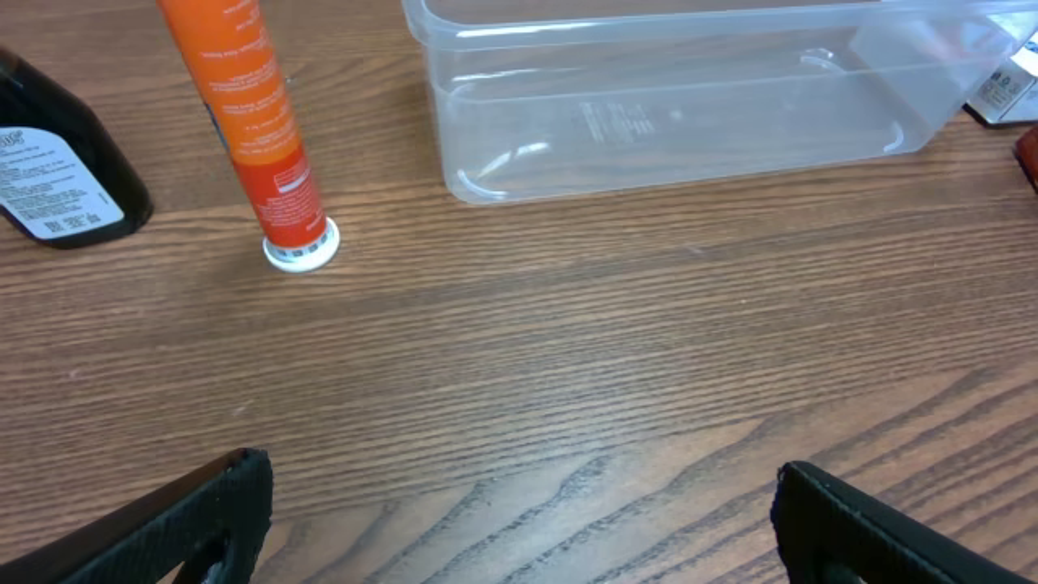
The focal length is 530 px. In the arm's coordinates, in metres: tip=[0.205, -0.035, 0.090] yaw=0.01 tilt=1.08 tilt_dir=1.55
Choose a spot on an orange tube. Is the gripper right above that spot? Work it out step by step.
Orange tube: pixel (218, 26)
Where the gripper would land: (498, 566)
Error right in the picture ≈ -0.091 m
Error up in the picture ≈ 0.126 m
Picture right, in the arm's axes = (cos(yaw), sin(yaw)) = (cos(0.01), sin(0.01)) = (1.000, 0.010)
Picture up, in the arm's axes = (-sin(yaw), cos(yaw)) = (-0.010, 1.000)
Move = error right × picture right + error up × picture up = -0.091 × (1.000, 0.010) + 0.126 × (-0.010, 1.000) = (-0.092, 0.125) m
Target = tip + move = (0.205, -0.035) + (-0.092, 0.125) = (0.113, 0.090) m
Length of the move = √((-0.092)² + 0.125²) = 0.155 m
Lined up (within 0.02 m)? 0.155 ≥ 0.02, so no
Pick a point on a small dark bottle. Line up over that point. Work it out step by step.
Small dark bottle: pixel (73, 193)
Where the gripper would land: (498, 566)
Error right in the picture ≈ -0.188 m
Error up in the picture ≈ 0.135 m
Picture right, in the arm's axes = (cos(yaw), sin(yaw)) = (cos(0.01), sin(0.01)) = (1.000, 0.010)
Picture up, in the arm's axes = (-sin(yaw), cos(yaw)) = (-0.010, 1.000)
Move = error right × picture right + error up × picture up = -0.188 × (1.000, 0.010) + 0.135 × (-0.010, 1.000) = (-0.189, 0.133) m
Target = tip + move = (0.205, -0.035) + (-0.189, 0.133) = (0.016, 0.098) m
Length of the move = √((-0.189)² + 0.133²) = 0.231 m
Lined up before moving (within 0.02 m)? 0.231 ≥ 0.02, so no
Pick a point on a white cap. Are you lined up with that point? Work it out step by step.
White cap: pixel (297, 260)
Where the gripper would land: (498, 566)
Error right in the picture ≈ -0.095 m
Error up in the picture ≈ 0.121 m
Picture right, in the arm's axes = (cos(yaw), sin(yaw)) = (cos(0.01), sin(0.01)) = (1.000, 0.010)
Picture up, in the arm's axes = (-sin(yaw), cos(yaw)) = (-0.010, 1.000)
Move = error right × picture right + error up × picture up = -0.095 × (1.000, 0.010) + 0.121 × (-0.010, 1.000) = (-0.096, 0.120) m
Target = tip + move = (0.205, -0.035) + (-0.096, 0.120) = (0.109, 0.085) m
Length of the move = √((-0.096)² + 0.120²) = 0.154 m
Lined up (within 0.02 m)? 0.154 ≥ 0.02, so no
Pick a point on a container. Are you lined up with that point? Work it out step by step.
Container: pixel (600, 94)
Where the gripper would land: (498, 566)
Error right in the picture ≈ 0.036 m
Error up in the picture ≈ 0.170 m
Picture right, in the arm's axes = (cos(yaw), sin(yaw)) = (cos(0.01), sin(0.01)) = (1.000, 0.010)
Picture up, in the arm's axes = (-sin(yaw), cos(yaw)) = (-0.010, 1.000)
Move = error right × picture right + error up × picture up = 0.036 × (1.000, 0.010) + 0.170 × (-0.010, 1.000) = (0.034, 0.170) m
Target = tip + move = (0.205, -0.035) + (0.034, 0.170) = (0.239, 0.135) m
Length of the move = √(0.034² + 0.170²) = 0.173 m
Lined up (within 0.02 m)? 0.173 ≥ 0.02, so no
